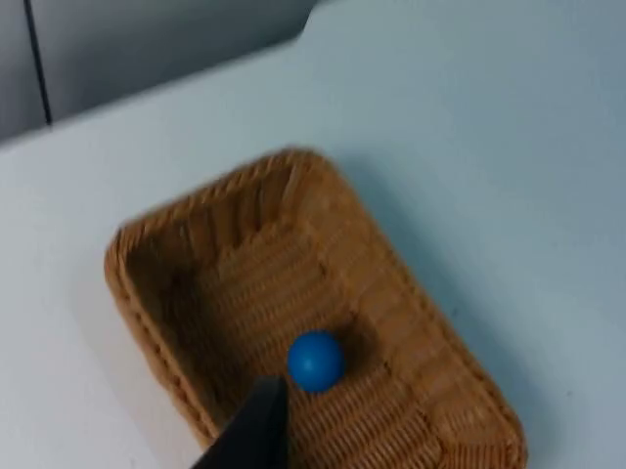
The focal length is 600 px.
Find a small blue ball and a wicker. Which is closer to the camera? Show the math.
Small blue ball: at (316, 356), depth: about 45.5 cm
Wicker: at (272, 254), depth: about 51.6 cm
Depths: 45.5 < 51.6
Closer: small blue ball
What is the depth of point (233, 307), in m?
0.490
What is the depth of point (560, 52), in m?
0.739
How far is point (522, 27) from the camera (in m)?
0.743
